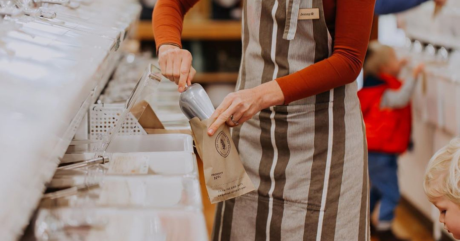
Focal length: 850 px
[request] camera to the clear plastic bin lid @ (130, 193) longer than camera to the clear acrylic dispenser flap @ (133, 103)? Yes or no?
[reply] No.
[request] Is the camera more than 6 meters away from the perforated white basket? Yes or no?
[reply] No.
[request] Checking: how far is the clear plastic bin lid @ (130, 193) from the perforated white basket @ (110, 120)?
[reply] I'd say 0.64 meters.
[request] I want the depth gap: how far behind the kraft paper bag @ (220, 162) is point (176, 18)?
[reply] It's 0.38 meters deeper.
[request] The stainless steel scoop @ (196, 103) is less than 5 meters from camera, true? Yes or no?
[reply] Yes.
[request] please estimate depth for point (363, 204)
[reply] Estimated at 2.34 meters.
